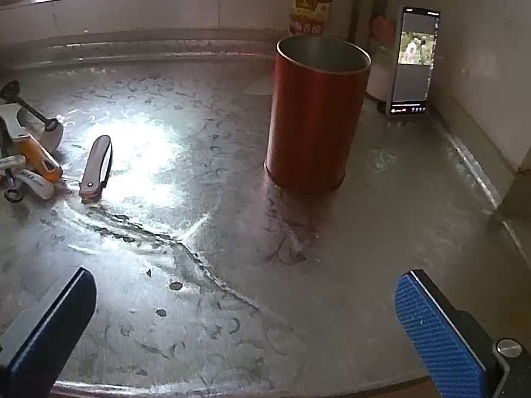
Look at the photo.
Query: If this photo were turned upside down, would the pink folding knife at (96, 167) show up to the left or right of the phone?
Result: right
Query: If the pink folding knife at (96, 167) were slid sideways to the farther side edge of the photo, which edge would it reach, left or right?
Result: right
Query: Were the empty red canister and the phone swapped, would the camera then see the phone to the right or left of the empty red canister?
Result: left
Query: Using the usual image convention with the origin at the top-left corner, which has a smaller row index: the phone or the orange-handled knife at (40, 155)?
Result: the phone
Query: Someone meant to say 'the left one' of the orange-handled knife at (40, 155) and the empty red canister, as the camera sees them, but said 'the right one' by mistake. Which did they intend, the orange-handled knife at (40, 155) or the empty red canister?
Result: the orange-handled knife
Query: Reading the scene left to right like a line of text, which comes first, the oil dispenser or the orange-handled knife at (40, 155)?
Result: the orange-handled knife
